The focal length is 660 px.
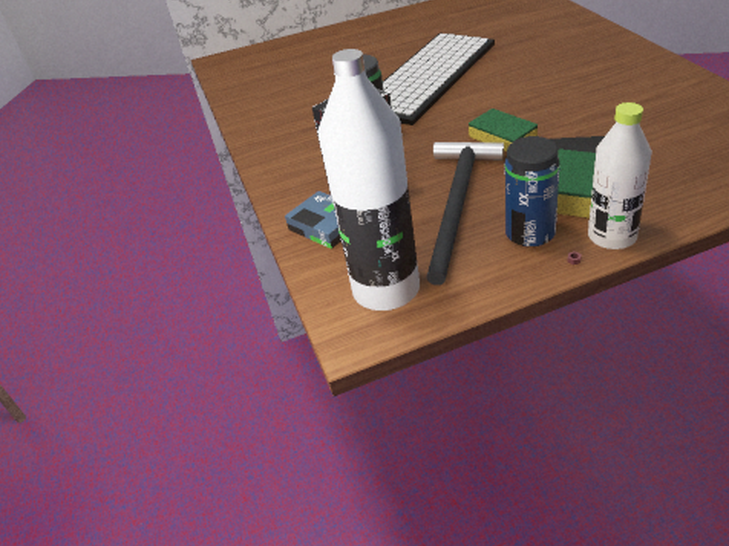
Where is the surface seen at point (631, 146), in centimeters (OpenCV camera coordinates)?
(31.5, -15.0, 75.3)

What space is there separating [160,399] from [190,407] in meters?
0.109

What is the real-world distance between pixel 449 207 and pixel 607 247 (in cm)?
22.1

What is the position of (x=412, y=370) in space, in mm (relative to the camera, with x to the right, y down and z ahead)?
(147, 291, 1955)

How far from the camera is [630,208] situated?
80.0 cm

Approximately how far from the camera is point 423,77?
1.261 m

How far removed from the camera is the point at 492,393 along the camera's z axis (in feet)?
6.059

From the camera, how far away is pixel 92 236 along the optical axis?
2734 mm

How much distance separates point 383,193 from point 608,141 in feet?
0.939

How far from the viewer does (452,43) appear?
1361mm

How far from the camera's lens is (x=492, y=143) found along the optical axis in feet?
3.500

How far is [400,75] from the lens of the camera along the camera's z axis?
1.282 m

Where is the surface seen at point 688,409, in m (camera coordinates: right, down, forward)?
(0.871, 0.365, 1.708)

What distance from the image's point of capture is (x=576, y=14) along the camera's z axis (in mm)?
1436

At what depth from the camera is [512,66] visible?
1.284 meters

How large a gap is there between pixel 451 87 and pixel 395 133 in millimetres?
617

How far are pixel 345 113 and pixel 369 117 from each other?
0.081ft

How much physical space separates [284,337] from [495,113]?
4.006 feet
